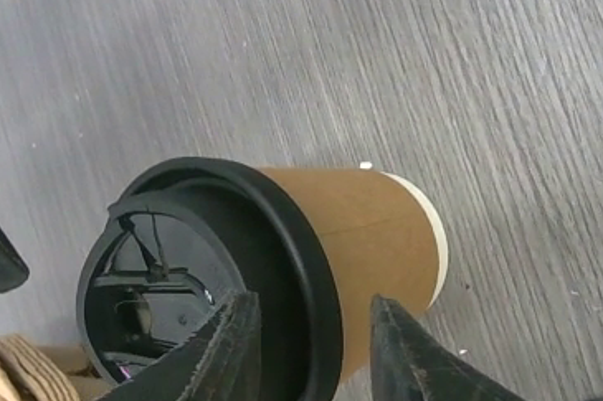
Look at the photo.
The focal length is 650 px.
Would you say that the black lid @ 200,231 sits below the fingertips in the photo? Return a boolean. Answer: False.
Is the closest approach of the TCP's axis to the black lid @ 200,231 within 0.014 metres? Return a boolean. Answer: False
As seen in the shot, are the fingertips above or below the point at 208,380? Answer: Above.
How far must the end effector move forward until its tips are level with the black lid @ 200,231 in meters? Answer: 0.023 metres.
